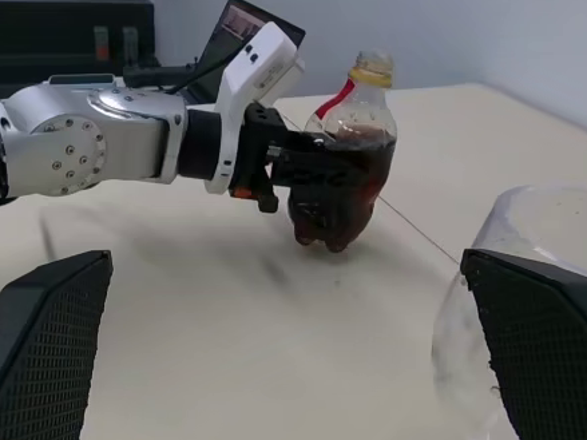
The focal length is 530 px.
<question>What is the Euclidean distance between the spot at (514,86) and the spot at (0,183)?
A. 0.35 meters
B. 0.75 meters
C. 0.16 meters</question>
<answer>B. 0.75 meters</answer>
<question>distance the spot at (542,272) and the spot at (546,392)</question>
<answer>0.02 meters</answer>
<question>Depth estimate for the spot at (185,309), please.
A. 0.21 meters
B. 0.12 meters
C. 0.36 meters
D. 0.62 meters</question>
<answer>C. 0.36 meters</answer>
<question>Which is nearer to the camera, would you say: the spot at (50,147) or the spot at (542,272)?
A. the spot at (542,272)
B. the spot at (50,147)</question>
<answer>A. the spot at (542,272)</answer>
